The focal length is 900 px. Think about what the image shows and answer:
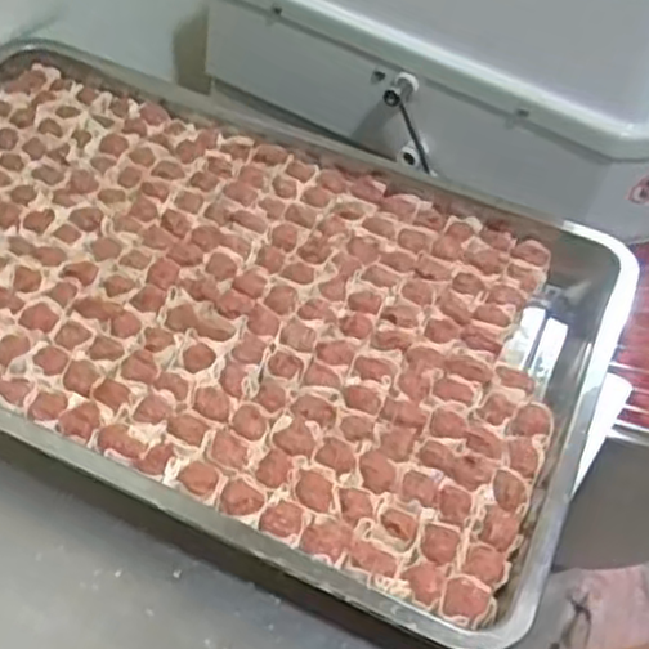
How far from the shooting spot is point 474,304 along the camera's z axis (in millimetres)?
679

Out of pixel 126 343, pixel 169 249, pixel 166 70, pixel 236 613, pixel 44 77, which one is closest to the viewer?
pixel 236 613

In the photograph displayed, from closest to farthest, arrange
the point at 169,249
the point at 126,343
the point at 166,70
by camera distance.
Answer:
1. the point at 126,343
2. the point at 169,249
3. the point at 166,70

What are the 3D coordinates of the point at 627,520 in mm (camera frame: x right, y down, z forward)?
(359, 235, 1102)

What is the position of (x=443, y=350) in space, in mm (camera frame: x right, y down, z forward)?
(83, 19, 644)

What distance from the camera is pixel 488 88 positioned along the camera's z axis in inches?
31.74

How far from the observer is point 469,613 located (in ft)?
1.663

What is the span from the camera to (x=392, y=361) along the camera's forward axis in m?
0.632

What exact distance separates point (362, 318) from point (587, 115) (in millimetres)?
288

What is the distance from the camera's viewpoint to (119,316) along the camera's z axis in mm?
626

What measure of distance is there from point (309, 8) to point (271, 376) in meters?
0.421

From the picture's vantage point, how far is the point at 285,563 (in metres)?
0.496

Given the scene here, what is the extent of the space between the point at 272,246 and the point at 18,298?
196mm

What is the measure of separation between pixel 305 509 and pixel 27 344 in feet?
0.726

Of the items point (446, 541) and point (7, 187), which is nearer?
point (446, 541)

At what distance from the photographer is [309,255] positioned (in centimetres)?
69.4

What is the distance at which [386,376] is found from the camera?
2.036ft

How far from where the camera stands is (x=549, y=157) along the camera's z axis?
2.725 feet

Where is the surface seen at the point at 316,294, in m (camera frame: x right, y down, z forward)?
(-0.007, -0.022, 0.669)

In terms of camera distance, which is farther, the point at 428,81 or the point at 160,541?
the point at 428,81

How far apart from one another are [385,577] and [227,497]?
4.10 inches

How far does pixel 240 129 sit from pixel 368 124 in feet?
0.486

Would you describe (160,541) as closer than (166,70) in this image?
Yes
